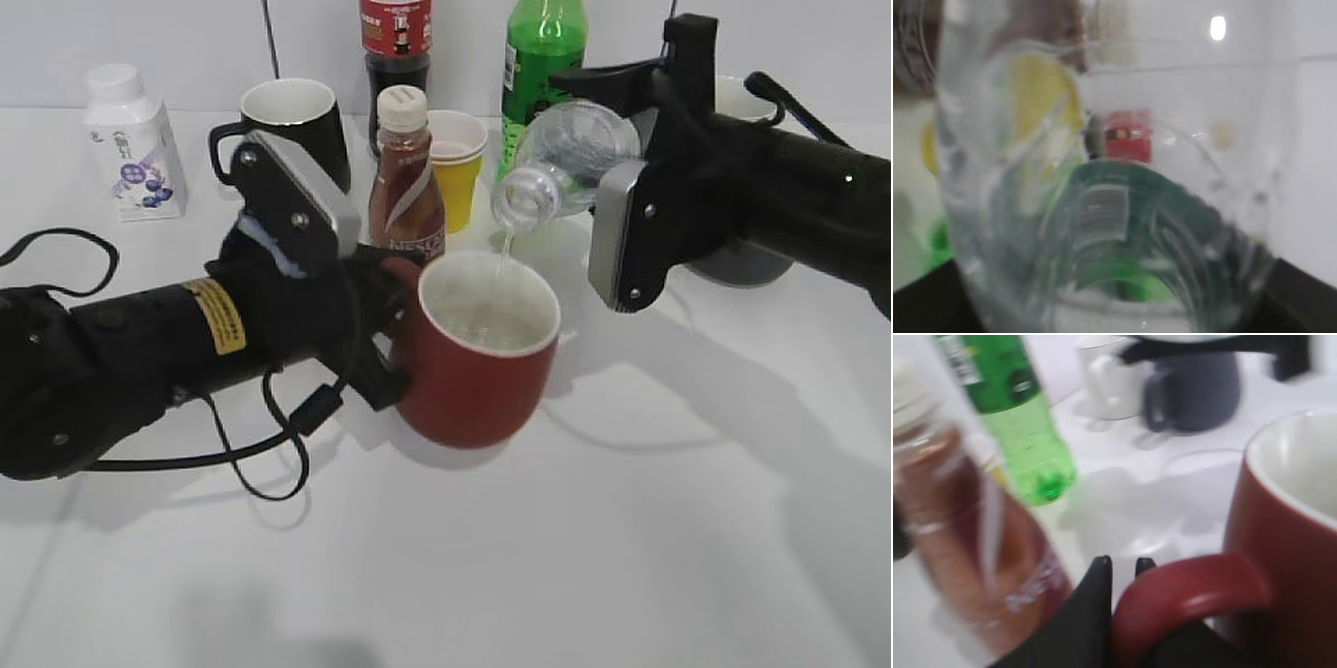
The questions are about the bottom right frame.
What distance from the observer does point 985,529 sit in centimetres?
13.7

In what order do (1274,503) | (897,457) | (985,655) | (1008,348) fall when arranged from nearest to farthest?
(1274,503), (897,457), (985,655), (1008,348)

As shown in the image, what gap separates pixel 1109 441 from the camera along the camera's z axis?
37.5 centimetres

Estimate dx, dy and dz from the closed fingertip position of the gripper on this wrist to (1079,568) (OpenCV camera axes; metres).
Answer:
(-0.028, 0.019, 0.117)

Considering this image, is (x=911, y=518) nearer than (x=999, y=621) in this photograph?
Yes

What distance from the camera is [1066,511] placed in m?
0.29

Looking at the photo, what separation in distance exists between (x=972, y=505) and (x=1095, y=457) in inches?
8.92

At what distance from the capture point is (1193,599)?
67 mm

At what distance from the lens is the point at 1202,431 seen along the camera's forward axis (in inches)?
13.57

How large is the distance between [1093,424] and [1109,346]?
92 mm

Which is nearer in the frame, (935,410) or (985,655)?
(935,410)

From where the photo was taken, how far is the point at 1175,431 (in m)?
0.36

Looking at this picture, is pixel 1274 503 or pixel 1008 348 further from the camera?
pixel 1008 348

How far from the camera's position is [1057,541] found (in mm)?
266

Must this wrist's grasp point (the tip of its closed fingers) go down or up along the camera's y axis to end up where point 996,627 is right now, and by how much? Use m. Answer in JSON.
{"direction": "down", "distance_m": 0.026}

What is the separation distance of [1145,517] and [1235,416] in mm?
165

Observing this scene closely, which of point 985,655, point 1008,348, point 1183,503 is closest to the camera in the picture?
point 985,655

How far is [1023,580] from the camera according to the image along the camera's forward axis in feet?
0.49

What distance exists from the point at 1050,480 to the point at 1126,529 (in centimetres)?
9.0

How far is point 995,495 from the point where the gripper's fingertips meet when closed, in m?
0.07

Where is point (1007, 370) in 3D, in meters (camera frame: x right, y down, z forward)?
(-0.076, -0.084, 0.242)

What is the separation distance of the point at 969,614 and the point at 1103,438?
265 millimetres

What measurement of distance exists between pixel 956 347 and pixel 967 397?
0.04 metres

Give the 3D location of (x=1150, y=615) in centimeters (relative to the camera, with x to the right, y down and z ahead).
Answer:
(0.7, 2.4, 6.6)

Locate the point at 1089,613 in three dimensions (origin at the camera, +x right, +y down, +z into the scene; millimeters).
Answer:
(-6, 29, 81)

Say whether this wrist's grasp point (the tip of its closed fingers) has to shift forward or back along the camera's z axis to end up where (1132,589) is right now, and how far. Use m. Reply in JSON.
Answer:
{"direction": "back", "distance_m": 0.047}

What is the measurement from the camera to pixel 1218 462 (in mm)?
298
